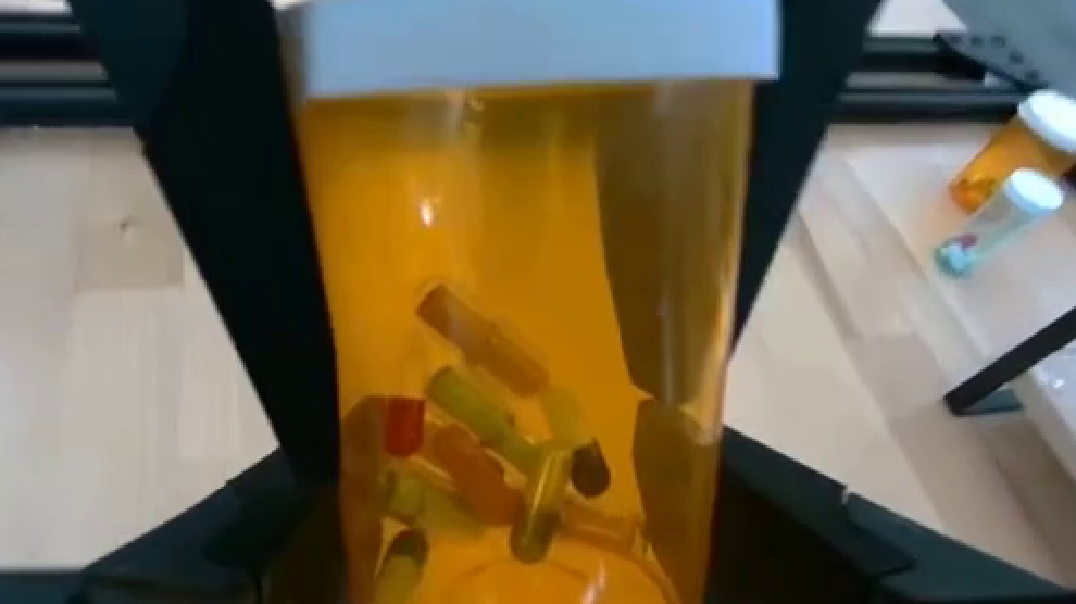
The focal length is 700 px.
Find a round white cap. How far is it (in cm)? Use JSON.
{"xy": [1066, 124], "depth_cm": 39.3}
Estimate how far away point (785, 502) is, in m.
0.072
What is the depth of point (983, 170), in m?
0.430
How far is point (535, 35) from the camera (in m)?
0.048
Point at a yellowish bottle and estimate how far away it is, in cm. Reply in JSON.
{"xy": [524, 98], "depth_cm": 5.2}
